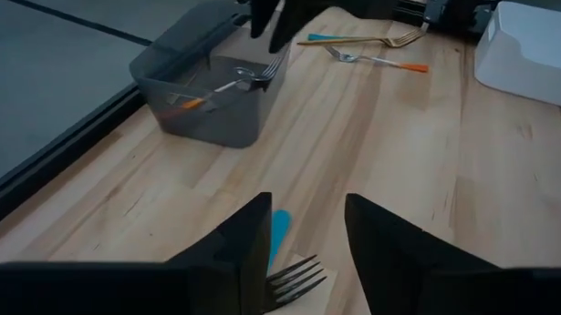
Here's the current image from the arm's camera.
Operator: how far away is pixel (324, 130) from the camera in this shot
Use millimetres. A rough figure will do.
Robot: About 369 millimeters
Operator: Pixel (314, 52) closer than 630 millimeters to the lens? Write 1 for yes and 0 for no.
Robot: 1
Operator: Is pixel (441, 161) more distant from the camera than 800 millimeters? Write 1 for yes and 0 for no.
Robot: 0
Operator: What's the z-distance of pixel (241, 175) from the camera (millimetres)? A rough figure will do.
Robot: About 316 millimeters
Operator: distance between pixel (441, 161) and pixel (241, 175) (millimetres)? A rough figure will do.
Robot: About 235 millimeters
